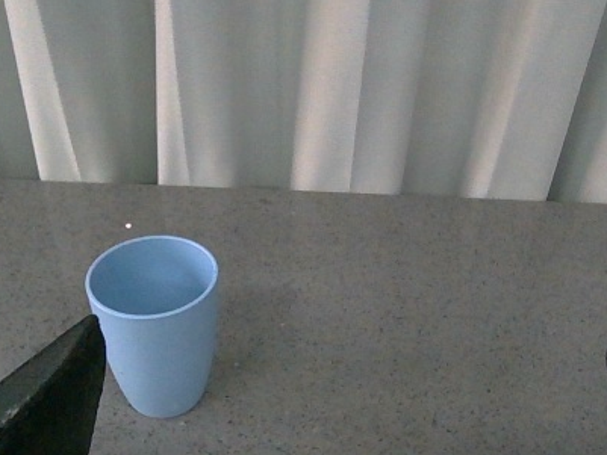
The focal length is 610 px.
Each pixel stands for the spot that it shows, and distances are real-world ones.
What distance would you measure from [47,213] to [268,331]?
28.9 cm

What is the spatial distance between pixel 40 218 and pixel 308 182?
11.26 inches

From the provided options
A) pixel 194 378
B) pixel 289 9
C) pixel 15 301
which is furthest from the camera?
pixel 289 9

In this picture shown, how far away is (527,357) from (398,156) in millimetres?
264

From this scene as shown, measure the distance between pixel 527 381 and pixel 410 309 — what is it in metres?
0.109

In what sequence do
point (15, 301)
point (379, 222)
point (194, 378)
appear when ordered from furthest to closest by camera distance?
point (379, 222), point (15, 301), point (194, 378)

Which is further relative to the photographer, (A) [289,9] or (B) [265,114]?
(B) [265,114]

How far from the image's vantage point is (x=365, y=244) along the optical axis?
59.7 centimetres

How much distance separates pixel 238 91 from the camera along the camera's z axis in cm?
62.2

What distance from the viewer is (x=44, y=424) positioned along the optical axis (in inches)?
3.11

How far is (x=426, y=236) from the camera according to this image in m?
0.611

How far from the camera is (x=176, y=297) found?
420 mm

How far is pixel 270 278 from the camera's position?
1.781ft

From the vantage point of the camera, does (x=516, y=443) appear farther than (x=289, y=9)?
No

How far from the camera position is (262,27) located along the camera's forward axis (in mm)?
590

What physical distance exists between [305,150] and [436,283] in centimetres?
21.0

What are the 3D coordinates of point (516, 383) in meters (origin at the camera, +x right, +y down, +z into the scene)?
(0.157, 0.114, 0.448)

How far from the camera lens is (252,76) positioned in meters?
0.618

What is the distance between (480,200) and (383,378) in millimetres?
303

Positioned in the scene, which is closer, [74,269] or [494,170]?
[74,269]

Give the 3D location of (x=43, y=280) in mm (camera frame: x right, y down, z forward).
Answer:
(-228, 46, 526)

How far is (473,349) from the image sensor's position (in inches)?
18.72

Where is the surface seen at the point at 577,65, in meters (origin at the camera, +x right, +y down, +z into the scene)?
(0.263, -0.156, 0.577)
